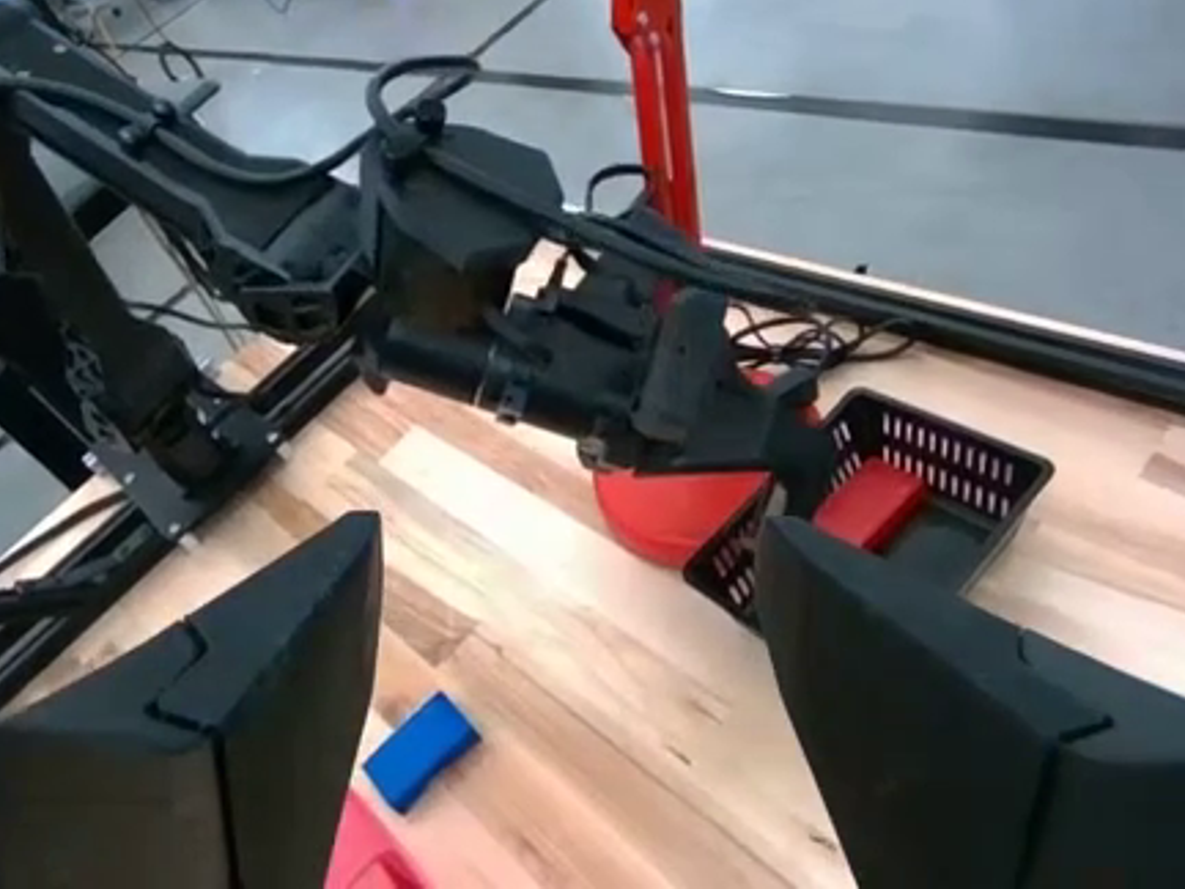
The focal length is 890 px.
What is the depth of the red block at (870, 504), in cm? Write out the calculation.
Physical size ~ 3.6 cm
Endpoints: (848, 482), (897, 531)
Size in pixels = sqrt((897 - 848)**2 + (531 - 482)**2) = 69 px
Depth = focal length * physical size / size in pixels = 890 * 3.6 / 69 = 46.4 cm
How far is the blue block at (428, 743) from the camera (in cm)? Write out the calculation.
Physical size ~ 6.2 cm
Endpoints: (381, 791), (460, 712)
Size in pixels = sqrt((460 - 381)**2 + (791 - 712)**2) = 112 px
Depth = focal length * physical size / size in pixels = 890 * 6.2 / 112 = 49.3 cm
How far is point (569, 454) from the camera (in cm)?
63.6
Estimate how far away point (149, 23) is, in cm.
592.1
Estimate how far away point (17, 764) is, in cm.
3.9
